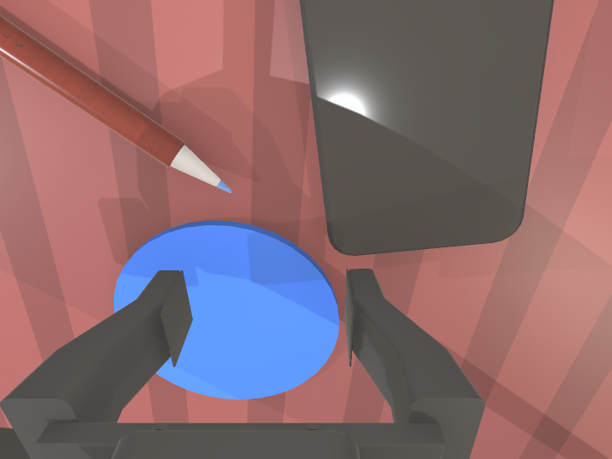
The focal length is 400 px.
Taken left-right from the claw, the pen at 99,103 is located 5 centimetres left.
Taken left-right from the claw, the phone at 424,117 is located 5 centimetres right.
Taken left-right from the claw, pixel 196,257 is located 3 centimetres left.
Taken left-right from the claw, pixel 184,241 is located 3 centimetres left.
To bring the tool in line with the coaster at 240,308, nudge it left.
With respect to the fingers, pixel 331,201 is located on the right.
